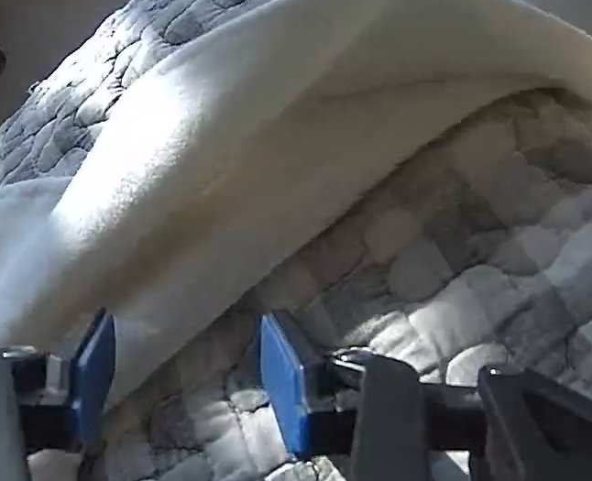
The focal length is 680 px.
the spot at pixel x=379, y=252 depth from viewpoint (millimetres): 167
the spot at pixel x=5, y=213–the spot at pixel x=38, y=19 distance (millimetres): 1266
the spot at pixel x=328, y=149 z-depth (millimetres): 174
sensor-to-spot at pixel x=437, y=355 distance (millimetres): 147
distance from camera to the spot at pixel x=371, y=6 (millimetres): 155
range the spot at pixel x=371, y=6 to the spot at pixel x=328, y=149 (millimetres): 39
the spot at pixel x=436, y=79/the spot at pixel x=5, y=213 farther from lens: spot at pixel x=5, y=213
the spot at pixel x=38, y=19 distance from lens (millimetres): 1345
